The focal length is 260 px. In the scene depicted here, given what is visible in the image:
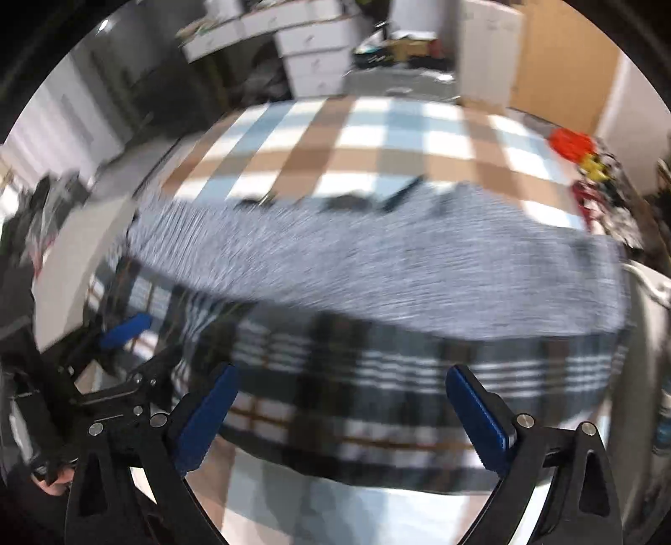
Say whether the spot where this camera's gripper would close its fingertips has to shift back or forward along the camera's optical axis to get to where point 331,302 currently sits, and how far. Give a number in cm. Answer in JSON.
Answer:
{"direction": "forward", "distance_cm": 5.7}

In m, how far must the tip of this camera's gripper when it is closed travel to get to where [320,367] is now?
0.04

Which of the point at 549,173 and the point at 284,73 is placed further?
the point at 284,73

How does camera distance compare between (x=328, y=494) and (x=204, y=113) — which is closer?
(x=328, y=494)

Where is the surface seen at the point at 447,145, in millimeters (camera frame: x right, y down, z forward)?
(148, -207, 307)

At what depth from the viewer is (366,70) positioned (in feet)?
2.45

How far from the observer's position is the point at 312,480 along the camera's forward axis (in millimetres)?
139

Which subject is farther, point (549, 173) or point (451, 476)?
point (549, 173)

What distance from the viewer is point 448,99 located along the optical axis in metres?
0.78

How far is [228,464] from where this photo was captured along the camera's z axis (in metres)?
0.15

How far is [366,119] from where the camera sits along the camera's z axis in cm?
35.6

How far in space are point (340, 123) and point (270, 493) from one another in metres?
0.47

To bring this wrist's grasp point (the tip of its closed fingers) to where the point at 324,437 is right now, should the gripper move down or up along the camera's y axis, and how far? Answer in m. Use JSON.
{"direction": "down", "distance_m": 0.059}

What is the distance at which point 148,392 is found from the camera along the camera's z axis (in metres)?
0.14

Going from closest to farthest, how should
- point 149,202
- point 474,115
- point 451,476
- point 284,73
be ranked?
point 451,476
point 149,202
point 474,115
point 284,73

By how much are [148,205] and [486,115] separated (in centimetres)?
55.6

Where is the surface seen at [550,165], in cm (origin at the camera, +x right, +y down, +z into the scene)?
(32.6, -19.7, 27.5)

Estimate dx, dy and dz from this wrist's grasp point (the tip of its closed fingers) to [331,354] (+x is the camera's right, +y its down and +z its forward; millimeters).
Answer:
(-9, 7, 40)

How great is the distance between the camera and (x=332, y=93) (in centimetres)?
107.9

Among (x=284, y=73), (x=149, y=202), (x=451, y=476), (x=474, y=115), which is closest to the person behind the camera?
(x=451, y=476)

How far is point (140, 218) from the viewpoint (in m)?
0.22

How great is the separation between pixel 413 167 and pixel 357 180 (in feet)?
0.24

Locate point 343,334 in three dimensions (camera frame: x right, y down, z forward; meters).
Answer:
(0.000, 0.030, 0.174)

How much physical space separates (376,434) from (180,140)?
199.4 centimetres

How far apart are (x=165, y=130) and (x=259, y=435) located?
2.20 m

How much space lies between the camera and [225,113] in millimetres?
1327

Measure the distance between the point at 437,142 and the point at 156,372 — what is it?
420 millimetres
